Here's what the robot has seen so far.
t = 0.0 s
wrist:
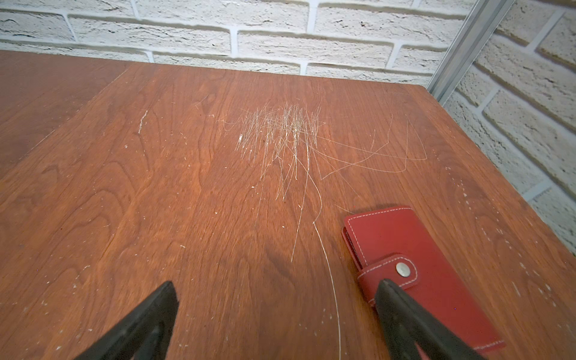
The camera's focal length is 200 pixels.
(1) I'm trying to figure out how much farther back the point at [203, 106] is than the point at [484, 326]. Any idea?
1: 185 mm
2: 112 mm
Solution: 1
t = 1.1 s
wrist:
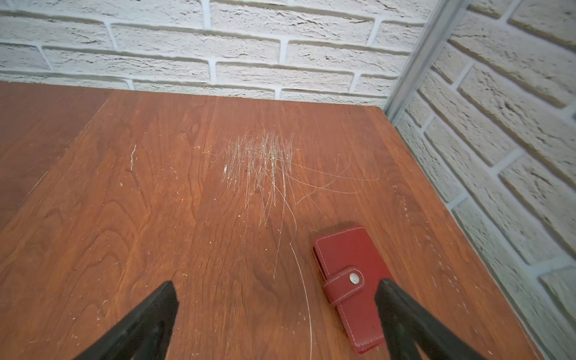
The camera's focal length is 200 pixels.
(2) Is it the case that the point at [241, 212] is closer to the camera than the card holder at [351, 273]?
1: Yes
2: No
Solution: 2
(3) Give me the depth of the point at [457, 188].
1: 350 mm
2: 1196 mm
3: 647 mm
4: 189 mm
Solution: 1
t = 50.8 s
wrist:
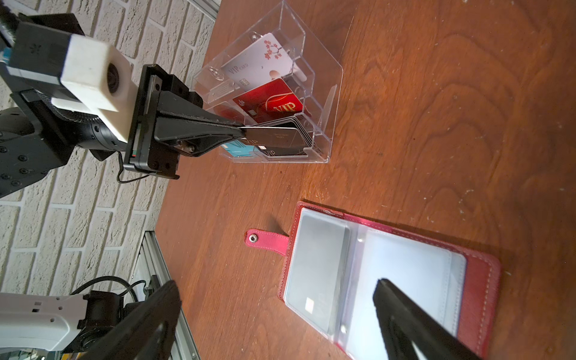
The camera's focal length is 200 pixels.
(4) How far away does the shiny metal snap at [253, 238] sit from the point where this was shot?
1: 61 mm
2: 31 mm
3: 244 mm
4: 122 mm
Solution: 3
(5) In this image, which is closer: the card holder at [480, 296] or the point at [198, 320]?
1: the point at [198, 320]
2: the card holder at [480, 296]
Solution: 2
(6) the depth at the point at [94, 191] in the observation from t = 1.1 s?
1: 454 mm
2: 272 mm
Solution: 2
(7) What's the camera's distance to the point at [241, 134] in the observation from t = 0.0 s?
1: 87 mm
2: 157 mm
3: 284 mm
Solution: 3
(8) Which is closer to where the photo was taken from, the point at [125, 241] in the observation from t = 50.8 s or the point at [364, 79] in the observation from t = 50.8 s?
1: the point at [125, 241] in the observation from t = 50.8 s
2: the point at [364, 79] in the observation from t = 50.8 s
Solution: 2
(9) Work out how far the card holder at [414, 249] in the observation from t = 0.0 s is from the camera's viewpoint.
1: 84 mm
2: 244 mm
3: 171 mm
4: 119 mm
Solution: 3
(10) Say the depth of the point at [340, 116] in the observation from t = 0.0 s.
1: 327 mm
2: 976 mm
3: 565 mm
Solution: 1
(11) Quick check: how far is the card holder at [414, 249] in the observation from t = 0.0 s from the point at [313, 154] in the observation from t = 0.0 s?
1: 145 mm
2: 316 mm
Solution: 1
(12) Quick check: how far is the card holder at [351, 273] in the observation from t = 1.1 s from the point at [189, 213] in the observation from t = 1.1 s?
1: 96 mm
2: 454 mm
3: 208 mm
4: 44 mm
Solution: 3
